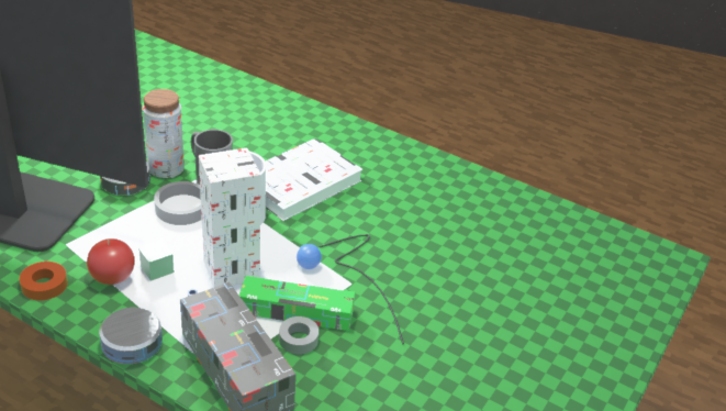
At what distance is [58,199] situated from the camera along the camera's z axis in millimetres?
1496

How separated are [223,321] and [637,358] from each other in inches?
23.90

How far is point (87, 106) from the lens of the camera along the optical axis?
1.302 m

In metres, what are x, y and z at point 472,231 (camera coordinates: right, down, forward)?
(0.187, 0.044, 1.530)

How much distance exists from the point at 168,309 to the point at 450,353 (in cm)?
42.3

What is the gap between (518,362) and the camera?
1.298 metres

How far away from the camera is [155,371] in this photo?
1228mm

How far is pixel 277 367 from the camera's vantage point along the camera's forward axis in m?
1.158

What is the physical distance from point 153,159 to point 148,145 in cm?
2.7

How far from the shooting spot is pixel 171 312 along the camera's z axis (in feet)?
4.331

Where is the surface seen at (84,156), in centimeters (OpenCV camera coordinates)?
(-42.8, -7.5, 136.3)

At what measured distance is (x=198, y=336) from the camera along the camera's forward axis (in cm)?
121.6

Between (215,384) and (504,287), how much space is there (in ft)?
1.606

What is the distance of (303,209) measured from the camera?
1540mm

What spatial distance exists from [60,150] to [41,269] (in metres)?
0.186

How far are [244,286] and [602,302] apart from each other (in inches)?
22.07

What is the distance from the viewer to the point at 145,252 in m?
1.362

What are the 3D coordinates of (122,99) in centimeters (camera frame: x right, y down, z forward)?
(-34.5, -15.2, 127.6)
